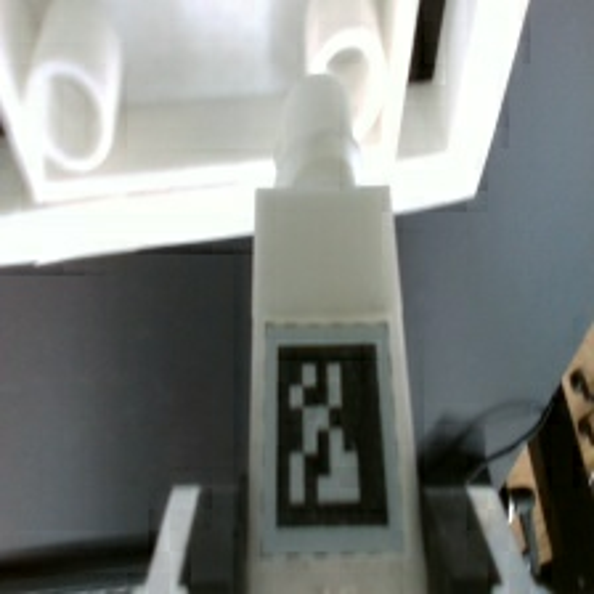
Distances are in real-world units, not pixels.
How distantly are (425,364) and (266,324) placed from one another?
11.33 inches

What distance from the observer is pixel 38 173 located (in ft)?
0.601

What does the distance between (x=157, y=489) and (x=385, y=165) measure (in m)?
0.318

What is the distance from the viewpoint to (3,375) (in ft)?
0.994

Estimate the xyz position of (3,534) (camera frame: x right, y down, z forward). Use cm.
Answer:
(-31.1, 14.3, 43.7)

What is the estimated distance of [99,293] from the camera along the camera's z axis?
0.270 meters

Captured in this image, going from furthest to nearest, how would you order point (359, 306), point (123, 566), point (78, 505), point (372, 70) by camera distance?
point (123, 566), point (78, 505), point (372, 70), point (359, 306)

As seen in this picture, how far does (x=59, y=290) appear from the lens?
0.873ft

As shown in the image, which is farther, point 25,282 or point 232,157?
point 25,282

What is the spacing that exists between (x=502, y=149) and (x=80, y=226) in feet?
0.739

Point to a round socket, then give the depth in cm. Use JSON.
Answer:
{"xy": [372, 54], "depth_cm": 17.1}

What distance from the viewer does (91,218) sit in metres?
0.198

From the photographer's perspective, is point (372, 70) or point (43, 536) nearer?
point (372, 70)

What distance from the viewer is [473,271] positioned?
29.1 centimetres

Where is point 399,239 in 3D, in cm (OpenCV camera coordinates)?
(6.3, -1.9, 26.9)

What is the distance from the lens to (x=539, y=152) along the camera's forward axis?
243mm

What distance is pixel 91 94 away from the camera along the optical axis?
0.185 metres

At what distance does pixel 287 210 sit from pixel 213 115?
12.7cm
